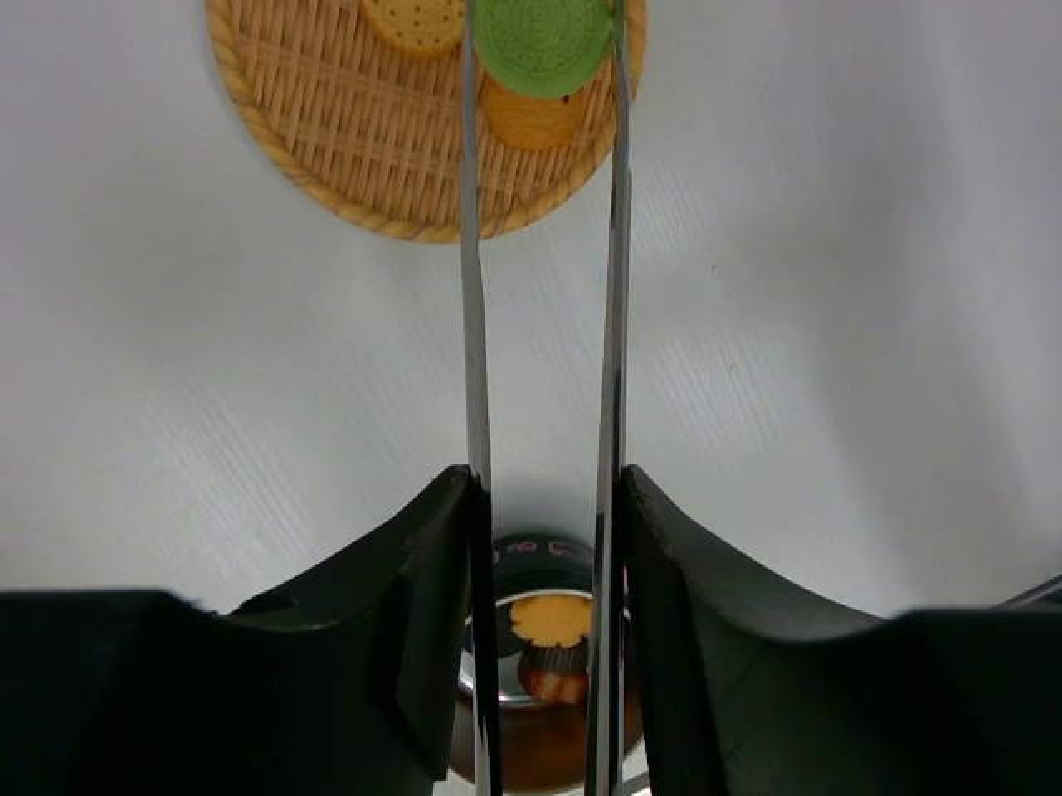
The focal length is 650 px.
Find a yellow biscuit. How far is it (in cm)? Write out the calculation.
Location: (528, 123)
Edge pixels: (483, 111), (580, 123)
Size in pixels = √((580 − 483)² + (123 − 111)²) = 98 px
True size ≈ 4.3 cm
Distance from the camera = focal length × true size / size in pixels = 650 × 4.3 / 98 = 28.5 cm
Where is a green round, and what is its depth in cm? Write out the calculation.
Location: (543, 48)
Edge pixels: (477, 49), (608, 49)
Size in pixels = 608 − 477 = 131 px
True size ≈ 3.6 cm
Distance from the camera = focal length × true size / size in pixels = 650 × 3.6 / 131 = 17.9 cm
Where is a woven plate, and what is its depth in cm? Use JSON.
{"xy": [355, 116], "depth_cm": 27.7}
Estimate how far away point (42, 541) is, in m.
0.316
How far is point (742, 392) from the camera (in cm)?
34.9
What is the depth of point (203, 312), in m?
0.300
